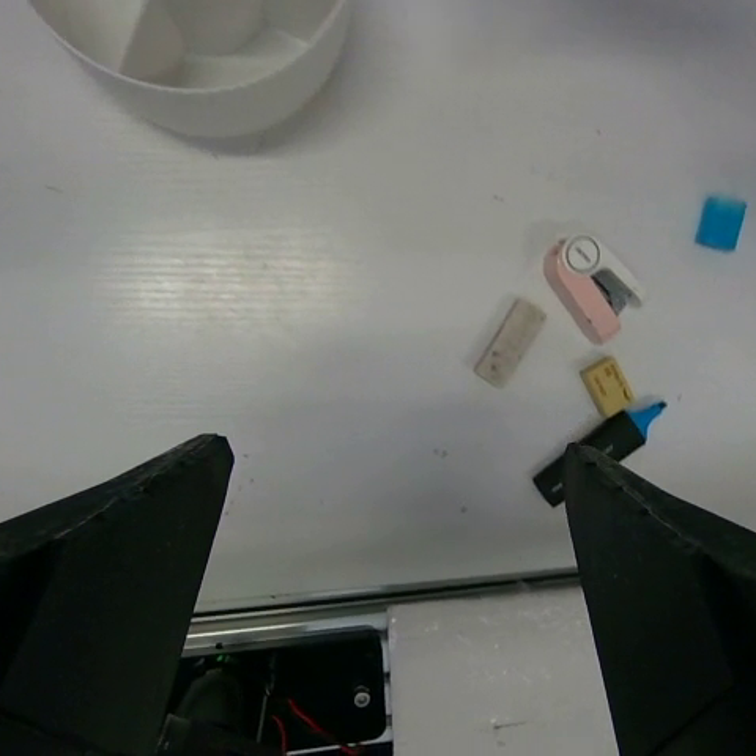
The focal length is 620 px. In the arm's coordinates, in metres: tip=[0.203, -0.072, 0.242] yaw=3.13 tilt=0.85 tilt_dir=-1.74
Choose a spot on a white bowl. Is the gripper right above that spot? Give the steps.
White bowl: at (240, 93)
Where the gripper would land: (344, 392)
Error right in the image ≈ -0.051 m
Error up in the image ≈ 0.135 m
Image right, in the arm's axes = (cos(yaw), sin(yaw)) = (cos(3.13), sin(3.13)) = (-1.000, 0.012)
Image up, in the arm's axes = (-sin(yaw), cos(yaw)) = (-0.012, -1.000)
Move = error right × image right + error up × image up = -0.051 × (-1.000, 0.012) + 0.135 × (-0.012, -1.000) = (0.049, -0.136) m
New position = tip + move = (0.203, -0.072) + (0.049, -0.136) = (0.252, -0.208) m
Distance to move = √(0.049² + (-0.136)²) = 0.145 m
Lined up (within 0.02 m)? 0.145 ≥ 0.02, so no
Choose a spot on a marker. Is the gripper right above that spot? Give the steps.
Marker: at (622, 433)
Where the gripper would land: (344, 392)
Error right in the image ≈ 0.174 m
Error up in the image ≈ -0.026 m
Image right, in the arm's axes = (cos(yaw), sin(yaw)) = (cos(3.13), sin(3.13)) = (-1.000, 0.012)
Image up, in the arm's axes = (-sin(yaw), cos(yaw)) = (-0.012, -1.000)
Move = error right × image right + error up × image up = 0.174 × (-1.000, 0.012) + (-0.026) × (-0.012, -1.000) = (-0.174, 0.028) m
New position = tip + move = (0.203, -0.072) + (-0.174, 0.028) = (0.029, -0.044) m
Distance to move = √((-0.174)² + 0.028²) = 0.176 m
Lined up (within 0.02 m)? 0.176 ≥ 0.02, so no
